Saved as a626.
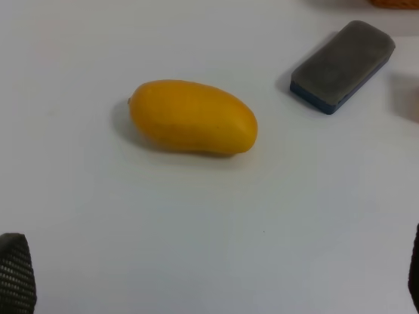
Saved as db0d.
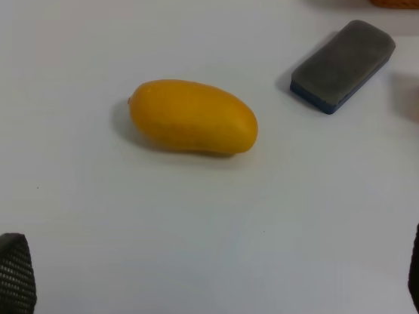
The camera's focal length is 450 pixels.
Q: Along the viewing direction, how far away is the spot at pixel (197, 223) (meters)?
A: 0.240 m.
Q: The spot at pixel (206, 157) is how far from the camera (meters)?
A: 0.260 m.
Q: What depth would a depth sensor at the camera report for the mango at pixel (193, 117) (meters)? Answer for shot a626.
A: 0.332 m.
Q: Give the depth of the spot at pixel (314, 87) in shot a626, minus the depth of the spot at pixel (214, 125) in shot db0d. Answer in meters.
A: 0.148 m.
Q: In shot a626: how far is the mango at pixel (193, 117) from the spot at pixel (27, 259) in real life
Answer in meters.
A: 0.224 m.
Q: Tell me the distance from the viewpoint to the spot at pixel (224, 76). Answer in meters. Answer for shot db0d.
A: 0.285 m.
